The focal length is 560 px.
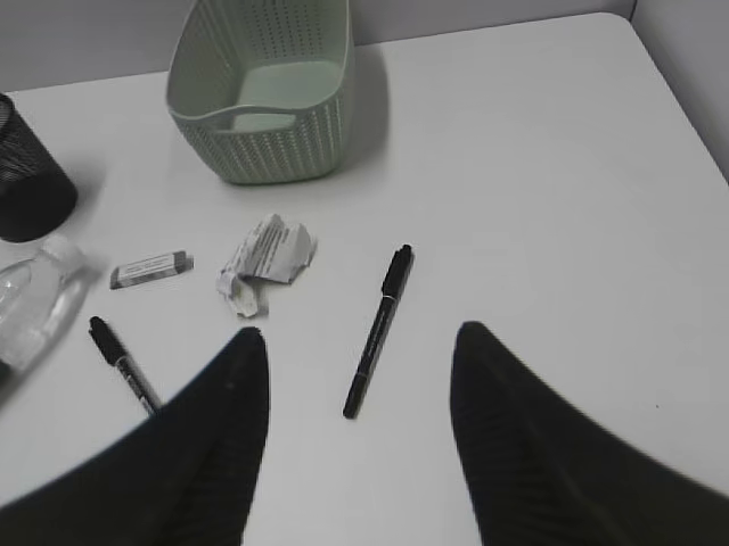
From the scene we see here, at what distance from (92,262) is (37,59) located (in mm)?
280

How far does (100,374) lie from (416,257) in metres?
0.246

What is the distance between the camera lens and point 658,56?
0.554m

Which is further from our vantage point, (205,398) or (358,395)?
(358,395)

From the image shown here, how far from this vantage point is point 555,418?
8.2cm

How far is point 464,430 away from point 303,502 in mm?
259

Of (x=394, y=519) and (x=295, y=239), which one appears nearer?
(x=394, y=519)

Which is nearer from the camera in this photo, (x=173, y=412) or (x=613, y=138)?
(x=173, y=412)

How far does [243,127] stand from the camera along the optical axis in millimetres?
434

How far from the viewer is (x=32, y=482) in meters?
0.363

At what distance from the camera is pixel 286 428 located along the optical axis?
0.364 m

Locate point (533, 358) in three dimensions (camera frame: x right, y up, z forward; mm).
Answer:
(111, -71, 373)

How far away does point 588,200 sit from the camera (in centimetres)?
44.6

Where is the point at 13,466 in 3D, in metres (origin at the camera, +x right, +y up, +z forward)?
(-0.233, -0.142, 0.371)

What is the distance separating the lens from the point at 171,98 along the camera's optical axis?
44.4 cm

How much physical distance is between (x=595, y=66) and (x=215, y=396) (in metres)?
0.550

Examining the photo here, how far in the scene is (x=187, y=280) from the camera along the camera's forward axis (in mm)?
445
